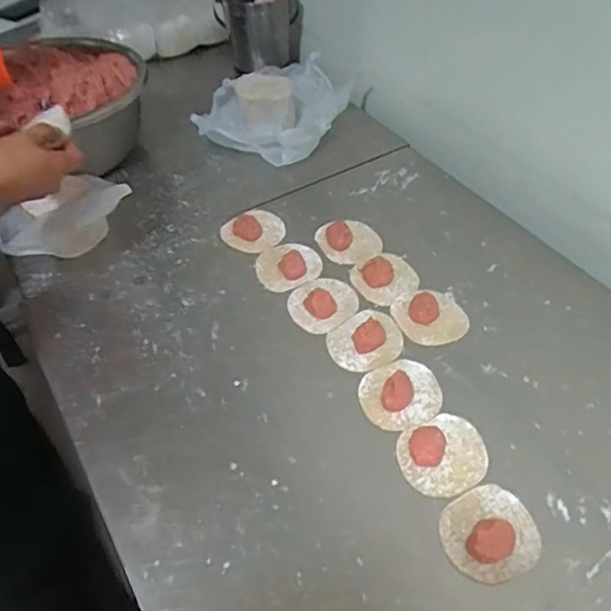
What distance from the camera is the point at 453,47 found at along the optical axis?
3.099 feet

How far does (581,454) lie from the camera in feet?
1.865

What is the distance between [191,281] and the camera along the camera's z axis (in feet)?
2.407

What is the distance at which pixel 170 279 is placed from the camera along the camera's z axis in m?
0.741

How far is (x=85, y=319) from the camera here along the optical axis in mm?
703

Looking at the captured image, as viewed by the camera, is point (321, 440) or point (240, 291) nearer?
point (321, 440)

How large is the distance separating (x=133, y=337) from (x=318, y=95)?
50.8cm

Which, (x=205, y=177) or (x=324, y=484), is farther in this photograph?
(x=205, y=177)

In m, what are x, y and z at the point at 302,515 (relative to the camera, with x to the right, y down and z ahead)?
(-0.003, 0.189, 0.536)

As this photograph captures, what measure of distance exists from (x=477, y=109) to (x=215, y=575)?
2.618ft

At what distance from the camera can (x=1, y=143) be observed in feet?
1.954

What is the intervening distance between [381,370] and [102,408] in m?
0.296

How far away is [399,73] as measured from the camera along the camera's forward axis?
98.3 centimetres

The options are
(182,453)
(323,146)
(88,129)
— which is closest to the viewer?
(182,453)

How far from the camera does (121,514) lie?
0.538m

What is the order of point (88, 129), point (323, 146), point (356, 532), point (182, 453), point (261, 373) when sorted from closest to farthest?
point (356, 532) < point (182, 453) < point (261, 373) < point (88, 129) < point (323, 146)

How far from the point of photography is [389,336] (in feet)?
2.175

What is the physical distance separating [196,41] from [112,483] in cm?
86.6

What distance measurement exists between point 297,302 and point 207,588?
0.324 m

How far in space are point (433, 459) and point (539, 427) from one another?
0.116 metres

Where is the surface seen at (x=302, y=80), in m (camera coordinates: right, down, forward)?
(-0.005, -0.363, 0.961)

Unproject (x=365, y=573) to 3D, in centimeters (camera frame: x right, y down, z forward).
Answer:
(5.0, 22.2, 49.5)

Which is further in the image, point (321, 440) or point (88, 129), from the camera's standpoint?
point (88, 129)
